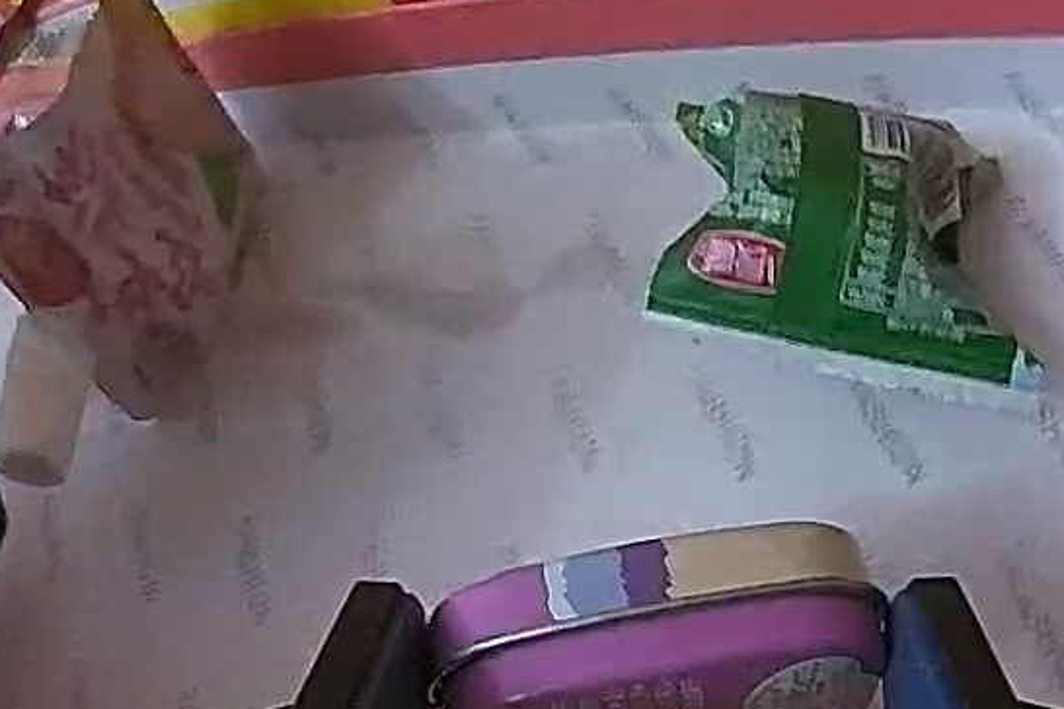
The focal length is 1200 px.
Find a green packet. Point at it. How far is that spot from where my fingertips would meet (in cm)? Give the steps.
Where the fingertips would meet: pixel (674, 630), depth ≈ 12.9 cm
Green packet: pixel (829, 246), depth ≈ 16.4 cm
Forward = object depth - fingertip depth = 16.4 - 12.9 = 3.5 cm
Right of the fingertips ≈ 2.1 cm
Down from the fingertips ≈ -4.4 cm
Distance = √(forward² + right² + down²) = √(3.5² + 2.1² + (-4.4)²) = 6.0 cm
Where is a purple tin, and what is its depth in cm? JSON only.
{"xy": [686, 667], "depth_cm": 11.0}
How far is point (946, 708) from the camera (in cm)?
9.5
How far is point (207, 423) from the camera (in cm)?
22.3
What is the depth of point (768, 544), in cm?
11.6
